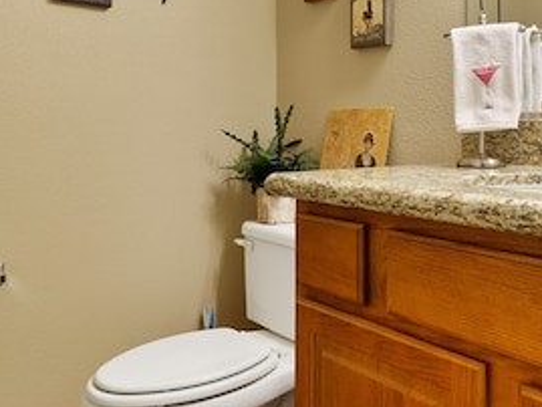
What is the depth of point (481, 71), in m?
1.301
